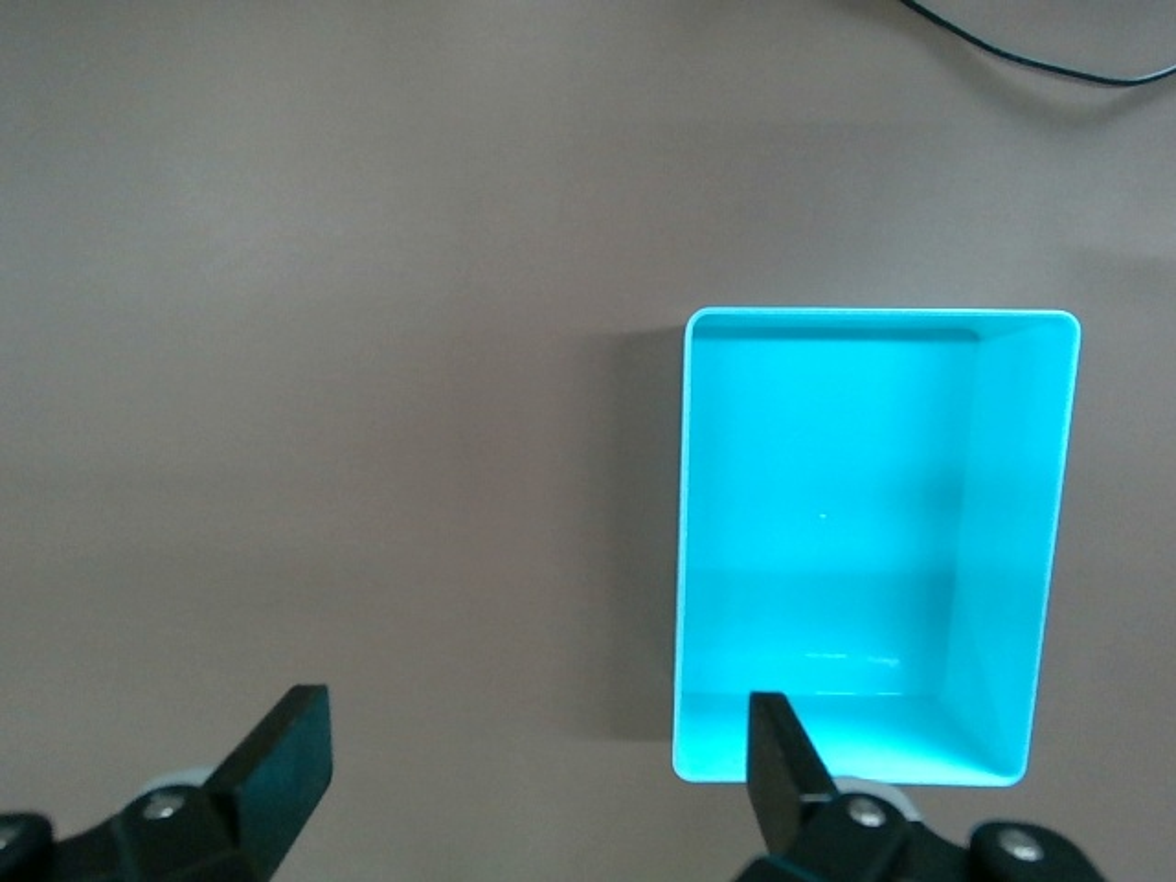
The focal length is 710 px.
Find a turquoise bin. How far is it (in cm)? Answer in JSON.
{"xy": [875, 451], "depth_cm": 54.8}
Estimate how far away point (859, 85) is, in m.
0.501
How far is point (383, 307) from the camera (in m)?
0.535
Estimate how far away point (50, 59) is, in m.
0.509
